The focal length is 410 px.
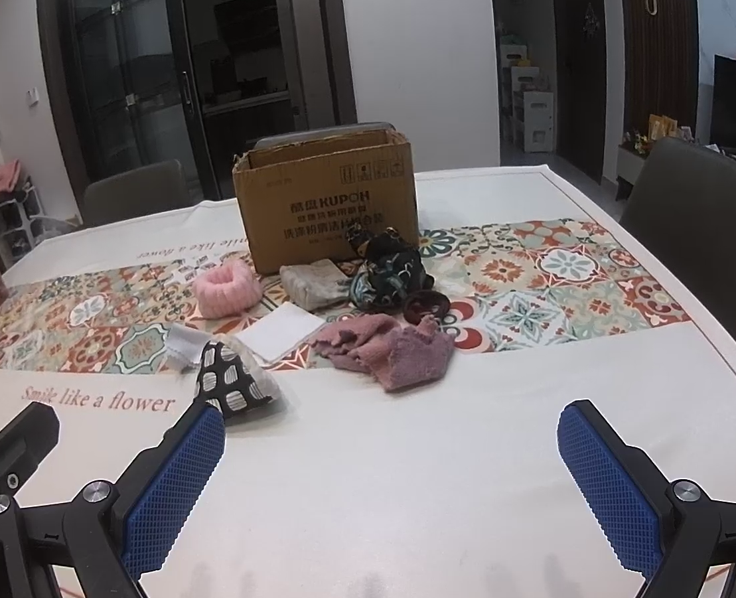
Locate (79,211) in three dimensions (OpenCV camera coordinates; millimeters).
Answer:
(-1583, -458, 1795)

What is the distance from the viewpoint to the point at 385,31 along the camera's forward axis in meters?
1.353

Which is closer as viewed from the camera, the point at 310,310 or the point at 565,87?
the point at 310,310

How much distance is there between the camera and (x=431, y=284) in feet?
1.524

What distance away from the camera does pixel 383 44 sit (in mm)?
1386

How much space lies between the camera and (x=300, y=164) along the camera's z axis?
0.482 metres

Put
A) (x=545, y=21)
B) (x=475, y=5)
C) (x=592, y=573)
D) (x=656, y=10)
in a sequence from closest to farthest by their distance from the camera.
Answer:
(x=592, y=573) → (x=475, y=5) → (x=656, y=10) → (x=545, y=21)

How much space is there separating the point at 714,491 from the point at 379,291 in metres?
0.373

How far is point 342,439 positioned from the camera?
1.050 feet

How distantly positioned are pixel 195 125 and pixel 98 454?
5.664ft

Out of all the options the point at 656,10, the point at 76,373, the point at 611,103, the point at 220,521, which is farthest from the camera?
the point at 611,103

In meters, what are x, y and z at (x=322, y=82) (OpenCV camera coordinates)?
(-0.207, -0.937, 1.597)

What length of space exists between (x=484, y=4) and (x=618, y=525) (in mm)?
1743

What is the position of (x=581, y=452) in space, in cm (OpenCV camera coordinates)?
(5.6, 4.1, 9.3)

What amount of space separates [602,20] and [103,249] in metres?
3.188

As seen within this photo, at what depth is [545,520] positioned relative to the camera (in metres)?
0.232

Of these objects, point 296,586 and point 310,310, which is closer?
point 296,586

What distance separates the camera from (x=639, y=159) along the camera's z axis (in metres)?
1.954

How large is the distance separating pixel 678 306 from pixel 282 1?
191.6 cm

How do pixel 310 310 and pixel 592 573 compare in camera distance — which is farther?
pixel 310 310

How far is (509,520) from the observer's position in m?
0.238

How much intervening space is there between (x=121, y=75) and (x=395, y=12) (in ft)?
4.381

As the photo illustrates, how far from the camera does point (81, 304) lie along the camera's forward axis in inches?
22.77
